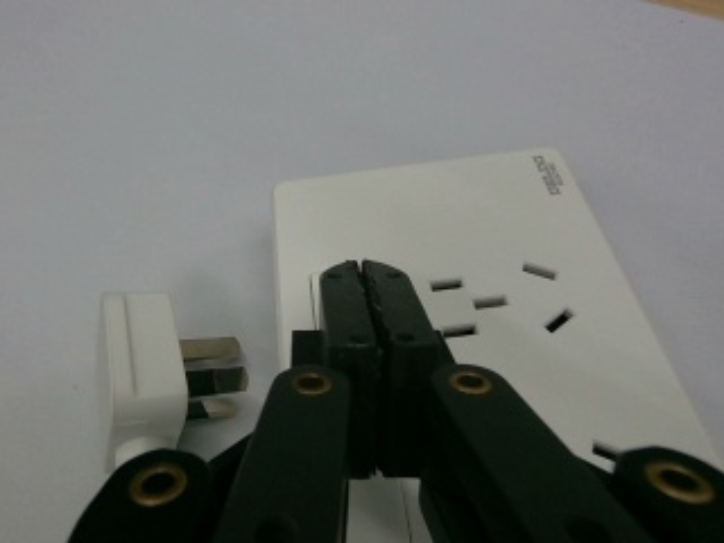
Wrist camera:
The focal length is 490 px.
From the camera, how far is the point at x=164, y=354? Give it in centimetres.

10.6

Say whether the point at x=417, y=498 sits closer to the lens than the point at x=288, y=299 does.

yes

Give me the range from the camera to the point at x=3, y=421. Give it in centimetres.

12.9

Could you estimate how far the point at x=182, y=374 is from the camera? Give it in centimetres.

10.4

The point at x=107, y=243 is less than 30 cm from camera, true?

yes

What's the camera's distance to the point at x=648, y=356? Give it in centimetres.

11.3

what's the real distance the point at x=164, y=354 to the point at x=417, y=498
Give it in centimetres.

6.2

